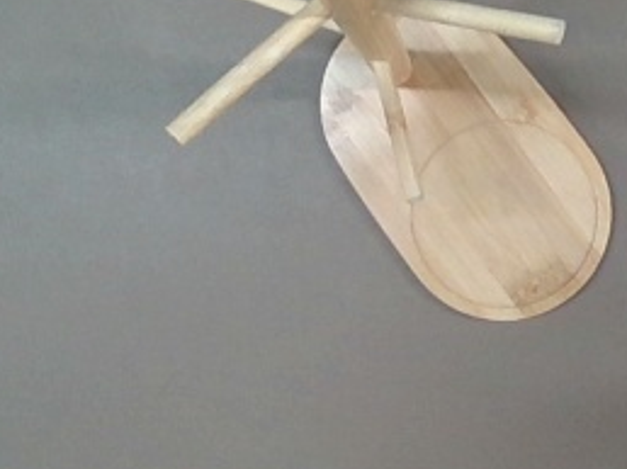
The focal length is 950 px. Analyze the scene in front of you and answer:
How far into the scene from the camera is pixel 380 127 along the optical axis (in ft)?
1.997

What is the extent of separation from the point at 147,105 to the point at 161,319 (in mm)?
139

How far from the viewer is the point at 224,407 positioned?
641mm

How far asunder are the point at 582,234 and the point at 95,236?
31.6cm

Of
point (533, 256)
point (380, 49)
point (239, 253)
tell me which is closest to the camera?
point (380, 49)

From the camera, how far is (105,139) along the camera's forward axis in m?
0.647

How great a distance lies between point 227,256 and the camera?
0.637 meters

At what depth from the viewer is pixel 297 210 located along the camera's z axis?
62.9cm

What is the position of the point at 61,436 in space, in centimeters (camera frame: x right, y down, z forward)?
(-16.3, 13.4, 65.9)

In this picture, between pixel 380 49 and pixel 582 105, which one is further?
pixel 582 105

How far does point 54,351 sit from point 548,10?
15.41 inches

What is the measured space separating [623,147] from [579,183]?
0.039m

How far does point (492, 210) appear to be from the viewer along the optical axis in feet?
1.965

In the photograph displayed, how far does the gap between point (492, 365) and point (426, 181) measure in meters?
0.129

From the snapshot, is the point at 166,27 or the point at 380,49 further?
the point at 166,27

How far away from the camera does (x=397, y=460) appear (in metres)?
0.624

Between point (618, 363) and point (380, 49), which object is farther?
point (618, 363)

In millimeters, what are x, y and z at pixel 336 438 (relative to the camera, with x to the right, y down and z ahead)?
(16, 136, 630)

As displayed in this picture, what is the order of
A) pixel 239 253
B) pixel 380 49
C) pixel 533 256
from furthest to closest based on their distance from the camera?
pixel 239 253, pixel 533 256, pixel 380 49

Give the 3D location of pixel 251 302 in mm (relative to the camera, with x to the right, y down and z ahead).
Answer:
(-38, 45, 636)

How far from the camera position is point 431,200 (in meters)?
0.605

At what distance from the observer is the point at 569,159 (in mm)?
589

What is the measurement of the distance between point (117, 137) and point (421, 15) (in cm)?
28.3
